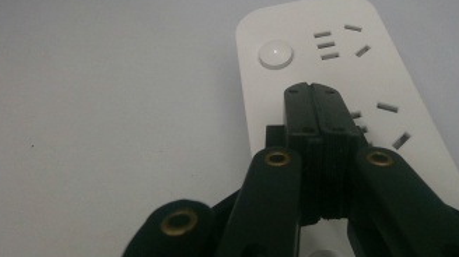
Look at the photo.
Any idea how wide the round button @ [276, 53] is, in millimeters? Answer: About 14 mm across.
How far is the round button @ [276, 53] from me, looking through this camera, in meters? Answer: The camera is 0.134 m from the round button @ [276, 53].
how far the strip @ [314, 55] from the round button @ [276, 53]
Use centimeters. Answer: I get 1.7 cm.
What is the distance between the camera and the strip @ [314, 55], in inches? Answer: Looks like 5.3 in.
